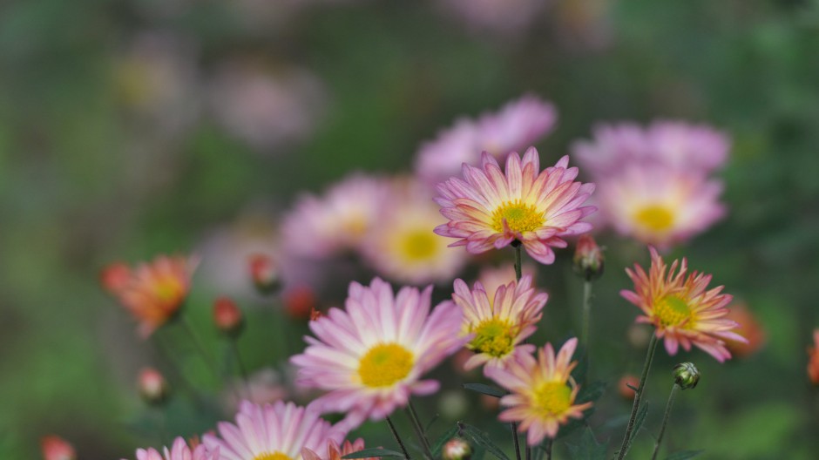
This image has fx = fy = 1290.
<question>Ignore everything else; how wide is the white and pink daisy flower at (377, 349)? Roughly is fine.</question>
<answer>2 inches</answer>
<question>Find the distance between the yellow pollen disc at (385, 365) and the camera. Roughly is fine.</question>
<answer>14 inches</answer>
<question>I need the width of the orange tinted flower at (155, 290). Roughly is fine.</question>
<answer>1 inch</answer>
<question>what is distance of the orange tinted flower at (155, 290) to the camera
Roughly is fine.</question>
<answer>18 inches</answer>
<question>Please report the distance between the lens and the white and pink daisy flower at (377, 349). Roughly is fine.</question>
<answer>14 inches</answer>
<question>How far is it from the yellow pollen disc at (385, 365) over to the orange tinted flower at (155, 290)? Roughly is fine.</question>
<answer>5 inches</answer>
